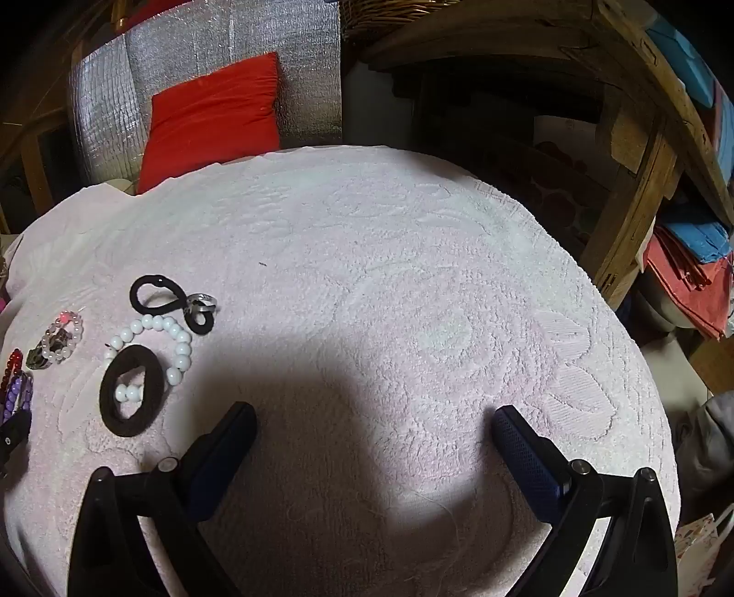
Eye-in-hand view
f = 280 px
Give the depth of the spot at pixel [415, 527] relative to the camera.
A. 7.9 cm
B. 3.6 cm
A.

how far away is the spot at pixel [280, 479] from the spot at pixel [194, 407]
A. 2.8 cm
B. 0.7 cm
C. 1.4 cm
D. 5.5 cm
D.

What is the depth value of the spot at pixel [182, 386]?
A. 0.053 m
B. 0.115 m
B.

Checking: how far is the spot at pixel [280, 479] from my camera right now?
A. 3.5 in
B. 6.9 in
A.

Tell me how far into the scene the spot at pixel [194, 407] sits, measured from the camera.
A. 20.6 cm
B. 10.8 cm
B.

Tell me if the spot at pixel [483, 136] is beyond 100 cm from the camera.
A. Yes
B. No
B.

